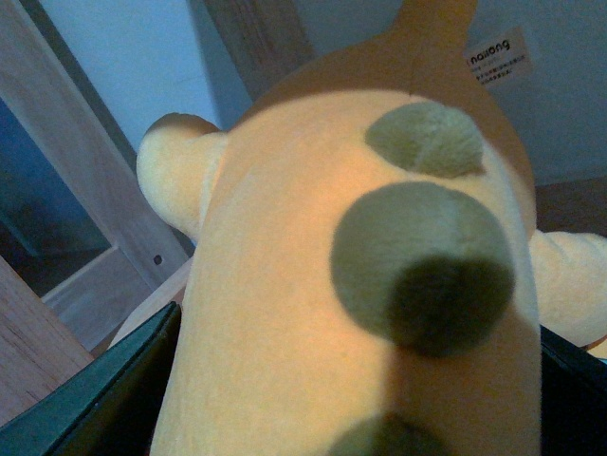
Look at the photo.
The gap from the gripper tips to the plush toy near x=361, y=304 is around 4 cm.
